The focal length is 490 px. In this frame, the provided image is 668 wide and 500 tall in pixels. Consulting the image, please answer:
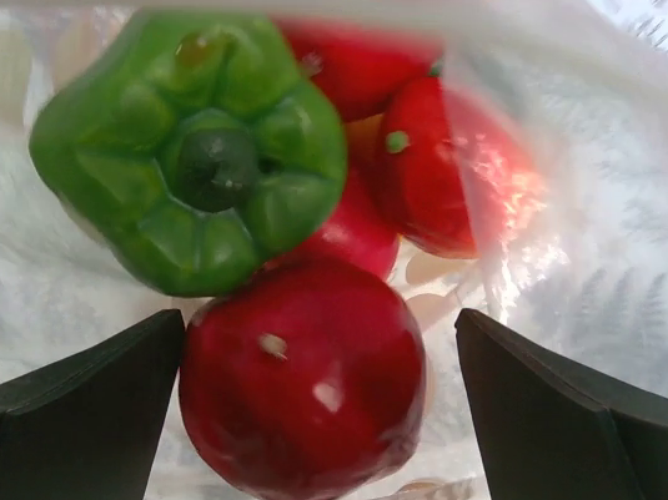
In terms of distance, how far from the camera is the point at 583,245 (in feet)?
0.966

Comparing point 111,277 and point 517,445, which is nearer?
point 517,445

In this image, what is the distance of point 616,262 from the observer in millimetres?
297

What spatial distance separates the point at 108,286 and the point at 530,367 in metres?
0.259

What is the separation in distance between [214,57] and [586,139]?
245mm

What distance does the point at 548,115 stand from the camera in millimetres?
279

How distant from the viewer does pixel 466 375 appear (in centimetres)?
14.1

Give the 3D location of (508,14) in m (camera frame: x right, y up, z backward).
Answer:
(0.095, 0.128, -0.269)

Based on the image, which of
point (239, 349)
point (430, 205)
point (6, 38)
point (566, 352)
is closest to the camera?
point (239, 349)

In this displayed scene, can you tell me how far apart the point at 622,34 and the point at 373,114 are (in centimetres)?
19.0

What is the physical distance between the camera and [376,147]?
172 millimetres

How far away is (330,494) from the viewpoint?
0.424 feet

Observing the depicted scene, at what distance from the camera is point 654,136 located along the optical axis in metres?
0.284

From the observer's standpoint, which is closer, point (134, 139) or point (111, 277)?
point (134, 139)

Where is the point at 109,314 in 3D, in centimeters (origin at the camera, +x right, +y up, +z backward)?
(-13.6, -3.9, -29.2)

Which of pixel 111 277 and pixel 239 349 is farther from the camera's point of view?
pixel 111 277

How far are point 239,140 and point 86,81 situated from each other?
36 millimetres

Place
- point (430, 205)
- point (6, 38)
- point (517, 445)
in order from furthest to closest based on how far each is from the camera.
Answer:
1. point (6, 38)
2. point (430, 205)
3. point (517, 445)

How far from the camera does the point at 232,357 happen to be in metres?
0.127

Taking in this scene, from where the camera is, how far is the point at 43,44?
0.263 m

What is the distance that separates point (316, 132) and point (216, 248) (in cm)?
3.8

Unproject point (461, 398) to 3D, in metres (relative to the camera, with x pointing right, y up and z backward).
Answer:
(0.081, -0.094, -0.310)

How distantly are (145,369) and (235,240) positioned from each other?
0.038 metres
